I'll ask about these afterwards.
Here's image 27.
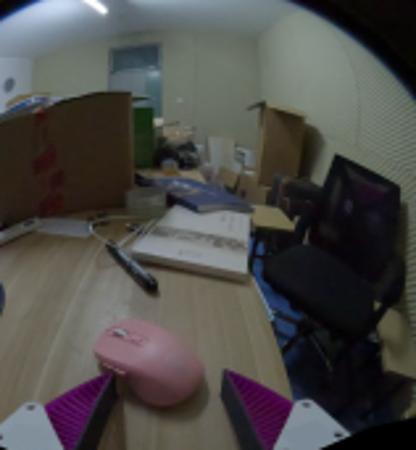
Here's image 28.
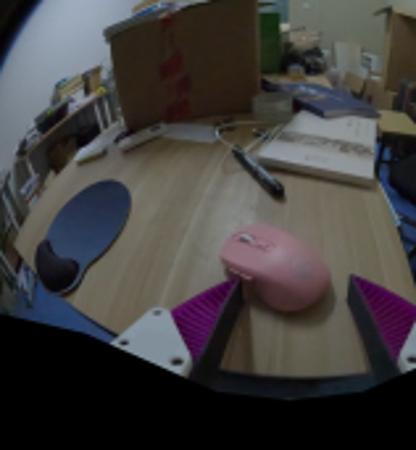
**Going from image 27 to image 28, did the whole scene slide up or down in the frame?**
up

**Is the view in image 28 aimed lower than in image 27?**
yes

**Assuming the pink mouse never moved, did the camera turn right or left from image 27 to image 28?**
left

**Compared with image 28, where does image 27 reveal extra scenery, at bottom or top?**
top

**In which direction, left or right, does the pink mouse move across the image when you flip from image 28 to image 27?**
left

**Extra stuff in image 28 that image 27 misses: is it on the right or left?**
left

